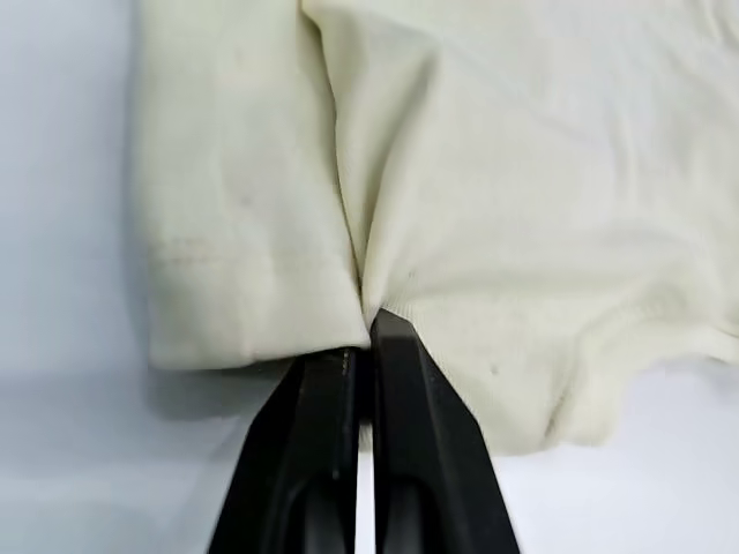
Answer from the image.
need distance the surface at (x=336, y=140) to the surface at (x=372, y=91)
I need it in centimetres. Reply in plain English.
Straight-line distance, the surface at (x=336, y=140) to the surface at (x=372, y=91): 1.7 centimetres.
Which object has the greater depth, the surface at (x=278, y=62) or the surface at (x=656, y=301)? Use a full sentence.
Given the surface at (x=278, y=62) and the surface at (x=656, y=301), the farther one from the lens is the surface at (x=656, y=301).
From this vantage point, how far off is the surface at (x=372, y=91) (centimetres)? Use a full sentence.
Looking through the camera, the surface at (x=372, y=91) is about 9.3 centimetres away.
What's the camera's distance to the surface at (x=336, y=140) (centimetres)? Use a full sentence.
Along the camera's viewing axis, the surface at (x=336, y=140) is 9.0 centimetres out.
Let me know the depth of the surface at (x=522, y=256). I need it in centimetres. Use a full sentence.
The scene depth at the surface at (x=522, y=256) is 11.5 centimetres.
